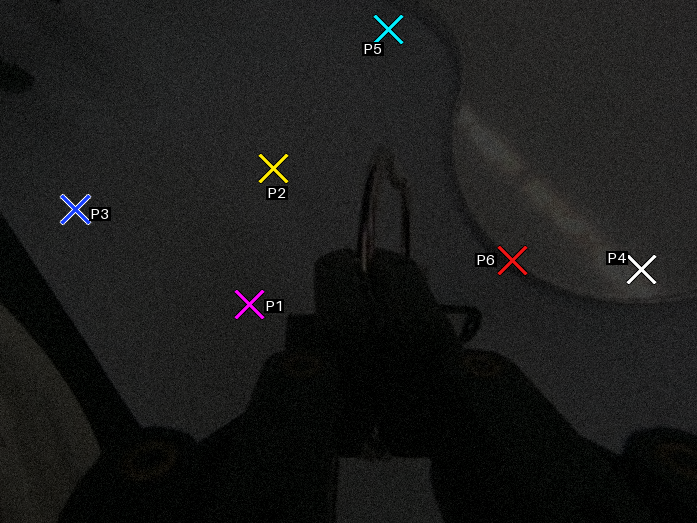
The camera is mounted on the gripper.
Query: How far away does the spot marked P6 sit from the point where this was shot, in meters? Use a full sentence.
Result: Judging by eye, the spot marked P6 is 0.246 meters from the camera.
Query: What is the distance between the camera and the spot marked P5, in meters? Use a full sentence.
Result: The spot marked P5 appears at a camera distance of 0.281 meters.
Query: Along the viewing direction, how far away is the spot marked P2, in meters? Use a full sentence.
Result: In this image, the depth of the spot marked P2 is roughly 0.290 meters.
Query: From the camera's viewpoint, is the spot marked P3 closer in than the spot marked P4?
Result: No
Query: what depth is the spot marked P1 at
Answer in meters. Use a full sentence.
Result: The spot marked P1 lies at roughly 0.288 meters from the camera.
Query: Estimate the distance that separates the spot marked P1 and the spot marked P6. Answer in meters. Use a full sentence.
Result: As the crow flies, the spot marked P1 to the spot marked P6 is 0.152 meters.
